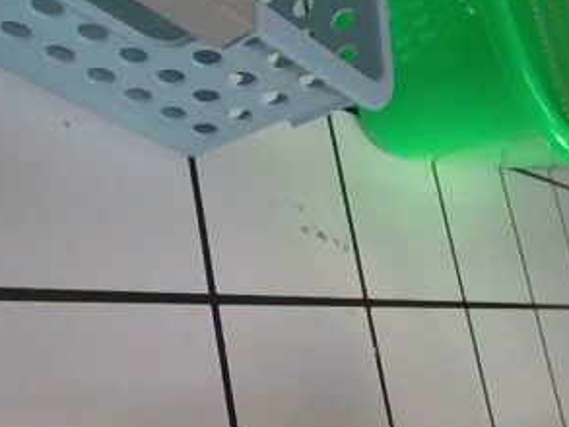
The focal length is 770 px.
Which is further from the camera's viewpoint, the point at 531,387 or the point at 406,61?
the point at 531,387

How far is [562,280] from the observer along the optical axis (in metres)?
0.560

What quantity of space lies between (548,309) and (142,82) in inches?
14.89

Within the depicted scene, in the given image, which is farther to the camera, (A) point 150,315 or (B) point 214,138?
(B) point 214,138

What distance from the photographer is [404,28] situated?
1.174ft

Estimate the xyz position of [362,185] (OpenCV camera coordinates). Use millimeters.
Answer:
(37, -13, 379)

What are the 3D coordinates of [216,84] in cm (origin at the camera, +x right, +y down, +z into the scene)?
(-2.1, -3.9, 23.5)

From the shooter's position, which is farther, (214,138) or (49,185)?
(214,138)

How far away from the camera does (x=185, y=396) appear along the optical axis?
24.8cm

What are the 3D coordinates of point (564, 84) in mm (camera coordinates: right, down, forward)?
(224, -103, 634)

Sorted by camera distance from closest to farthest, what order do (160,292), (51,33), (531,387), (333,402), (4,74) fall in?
(51,33)
(4,74)
(160,292)
(333,402)
(531,387)

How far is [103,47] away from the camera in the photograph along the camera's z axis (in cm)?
21.9

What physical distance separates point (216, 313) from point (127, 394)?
52mm

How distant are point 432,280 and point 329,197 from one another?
0.089 meters

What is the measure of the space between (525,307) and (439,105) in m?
0.192

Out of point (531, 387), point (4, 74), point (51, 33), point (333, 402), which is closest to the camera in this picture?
point (51, 33)

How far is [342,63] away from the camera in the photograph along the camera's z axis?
0.729 feet

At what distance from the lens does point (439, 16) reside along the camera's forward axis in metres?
0.340

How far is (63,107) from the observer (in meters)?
0.246

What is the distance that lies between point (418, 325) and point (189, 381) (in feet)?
0.531

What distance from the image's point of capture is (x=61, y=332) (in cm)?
21.9

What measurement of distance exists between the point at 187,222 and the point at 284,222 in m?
0.057

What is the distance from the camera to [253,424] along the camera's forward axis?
0.883 feet
